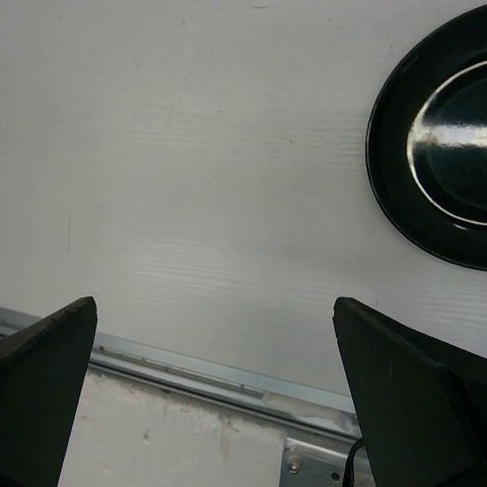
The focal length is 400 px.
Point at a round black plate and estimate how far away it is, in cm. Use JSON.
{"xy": [453, 136], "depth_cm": 23.6}
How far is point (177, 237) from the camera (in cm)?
32.5
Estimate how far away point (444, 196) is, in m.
0.239
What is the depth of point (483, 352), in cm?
24.6
